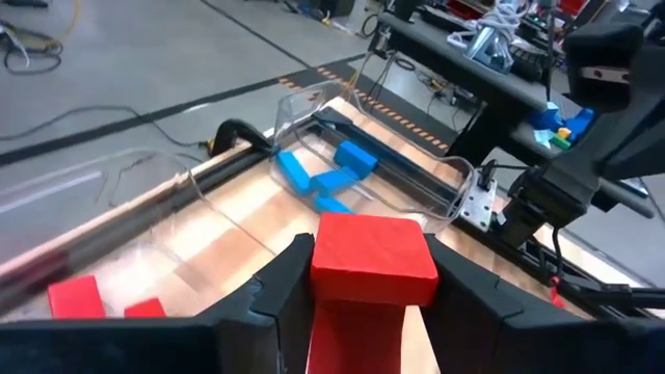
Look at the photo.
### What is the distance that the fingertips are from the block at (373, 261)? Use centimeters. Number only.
2.5

